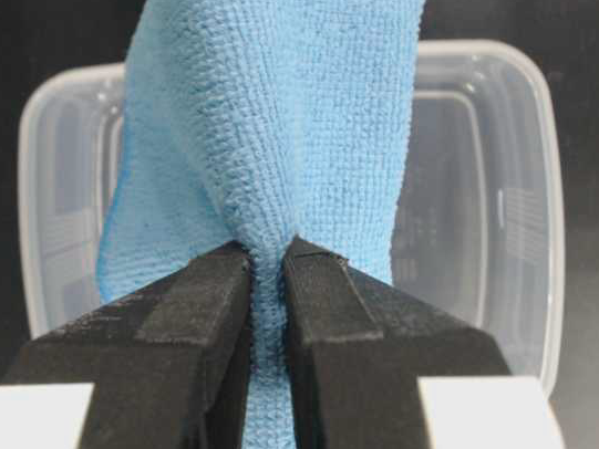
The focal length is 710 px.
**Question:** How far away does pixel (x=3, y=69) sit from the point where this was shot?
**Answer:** 34.8 cm

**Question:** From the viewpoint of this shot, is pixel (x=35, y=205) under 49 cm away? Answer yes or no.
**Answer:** yes

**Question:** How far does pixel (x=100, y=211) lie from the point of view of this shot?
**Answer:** 34.7 cm

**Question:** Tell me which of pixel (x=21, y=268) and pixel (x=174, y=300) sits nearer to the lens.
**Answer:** pixel (x=174, y=300)

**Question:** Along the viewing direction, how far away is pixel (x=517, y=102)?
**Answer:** 30.6 cm

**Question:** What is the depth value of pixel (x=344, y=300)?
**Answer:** 10.3 cm

